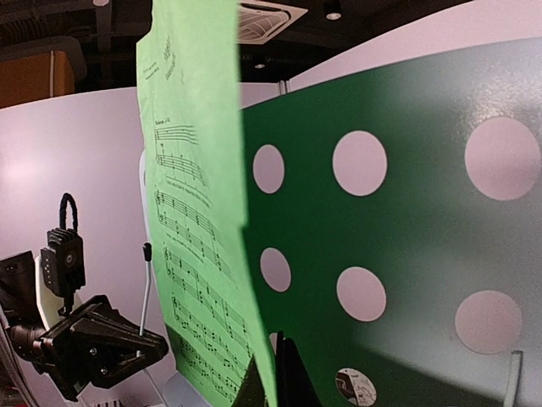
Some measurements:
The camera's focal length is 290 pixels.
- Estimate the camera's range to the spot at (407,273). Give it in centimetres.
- approx. 7.5 centimetres
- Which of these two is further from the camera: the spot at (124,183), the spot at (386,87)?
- the spot at (124,183)
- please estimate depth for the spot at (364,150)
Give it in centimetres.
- approx. 8.1 centimetres
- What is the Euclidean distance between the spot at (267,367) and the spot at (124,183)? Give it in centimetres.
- approx. 74.2 centimetres
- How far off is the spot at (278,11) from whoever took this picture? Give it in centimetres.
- approx. 233.4 centimetres
